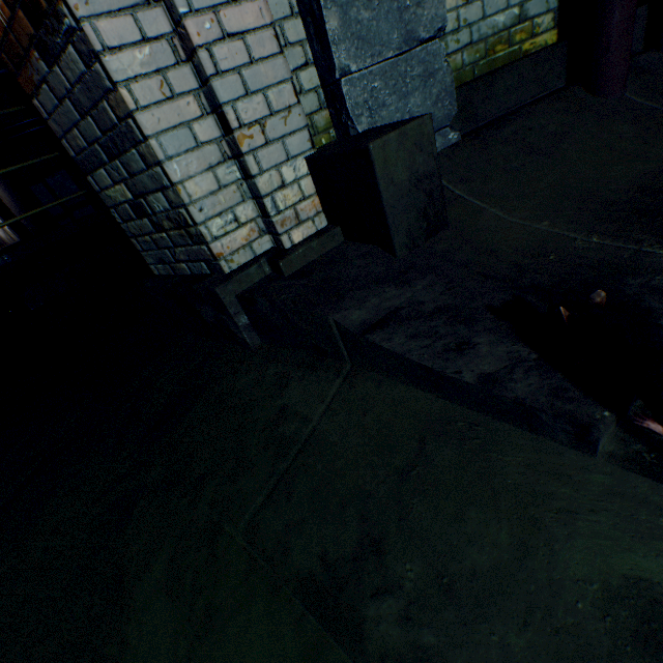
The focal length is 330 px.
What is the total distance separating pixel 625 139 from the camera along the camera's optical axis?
1.74 m

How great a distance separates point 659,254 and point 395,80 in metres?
1.34

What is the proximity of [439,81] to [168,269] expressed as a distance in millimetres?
1852

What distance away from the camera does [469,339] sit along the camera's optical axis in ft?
3.54

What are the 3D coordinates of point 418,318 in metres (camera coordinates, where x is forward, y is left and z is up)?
(1.21, -0.31, 0.05)

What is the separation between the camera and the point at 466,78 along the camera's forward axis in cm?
199

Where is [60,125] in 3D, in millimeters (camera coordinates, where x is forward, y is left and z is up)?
(1670, 1365, 1036)

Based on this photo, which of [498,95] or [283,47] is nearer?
[283,47]

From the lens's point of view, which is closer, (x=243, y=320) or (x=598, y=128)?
(x=243, y=320)

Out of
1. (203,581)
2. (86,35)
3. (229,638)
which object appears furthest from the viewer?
(86,35)

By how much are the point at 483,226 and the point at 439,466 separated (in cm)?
111

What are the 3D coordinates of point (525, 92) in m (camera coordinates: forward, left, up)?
(2.06, -1.21, 1.48)

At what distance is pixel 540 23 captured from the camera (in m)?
2.01

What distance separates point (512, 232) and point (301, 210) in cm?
98

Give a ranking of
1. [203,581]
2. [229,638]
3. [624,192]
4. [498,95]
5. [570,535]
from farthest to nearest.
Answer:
[498,95], [624,192], [203,581], [229,638], [570,535]

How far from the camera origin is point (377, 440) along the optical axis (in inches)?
43.4

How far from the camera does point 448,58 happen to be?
1894 millimetres

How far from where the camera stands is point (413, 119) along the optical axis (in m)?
1.31

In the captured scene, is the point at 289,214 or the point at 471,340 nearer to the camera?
the point at 471,340

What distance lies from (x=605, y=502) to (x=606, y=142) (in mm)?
1912

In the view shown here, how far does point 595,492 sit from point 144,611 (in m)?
1.37

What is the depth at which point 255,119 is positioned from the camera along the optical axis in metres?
1.42

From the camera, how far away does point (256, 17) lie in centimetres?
131
